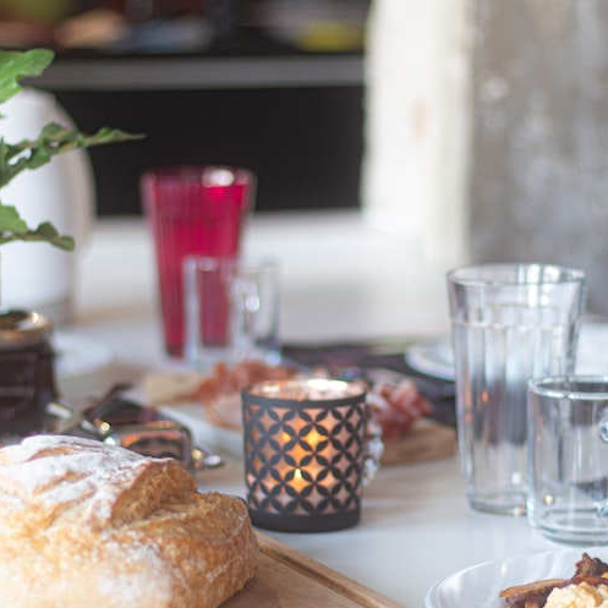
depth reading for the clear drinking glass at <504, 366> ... 1.51 m
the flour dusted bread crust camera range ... 1.24 m
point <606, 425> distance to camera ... 1.40 m
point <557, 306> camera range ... 1.52 m
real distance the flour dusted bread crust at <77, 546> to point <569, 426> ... 0.32 m
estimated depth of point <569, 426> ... 1.42 m
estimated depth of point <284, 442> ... 1.45 m
